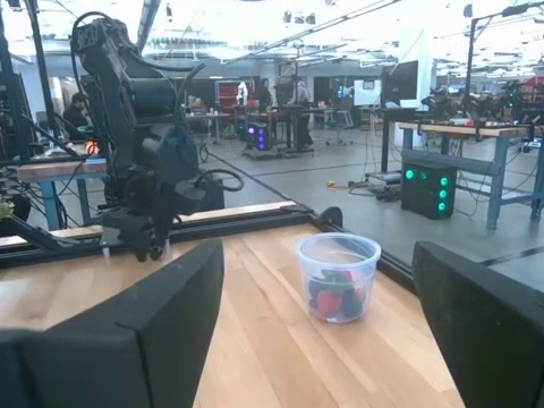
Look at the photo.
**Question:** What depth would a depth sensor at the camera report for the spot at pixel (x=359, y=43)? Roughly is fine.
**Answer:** 500 centimetres

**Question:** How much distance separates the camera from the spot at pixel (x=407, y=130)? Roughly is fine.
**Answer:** 357 centimetres

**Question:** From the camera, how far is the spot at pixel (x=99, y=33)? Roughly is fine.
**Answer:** 57 centimetres

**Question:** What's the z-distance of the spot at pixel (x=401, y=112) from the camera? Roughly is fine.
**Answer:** 347 centimetres

